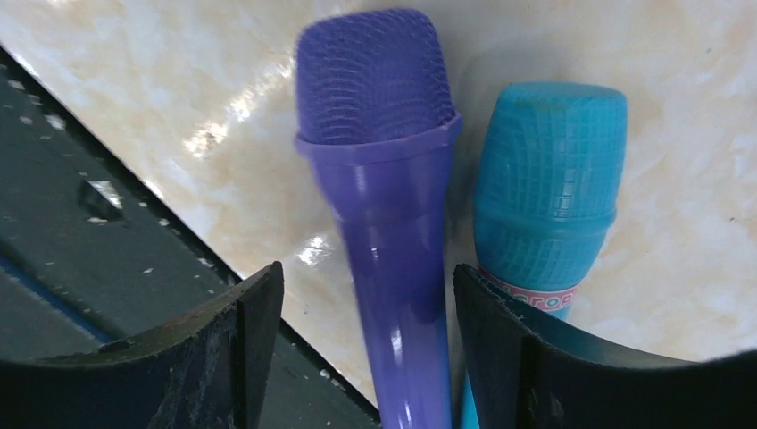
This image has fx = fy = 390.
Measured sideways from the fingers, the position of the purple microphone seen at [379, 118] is 0.4 cm to the right.
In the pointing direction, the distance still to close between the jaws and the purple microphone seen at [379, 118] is 0.6 cm.
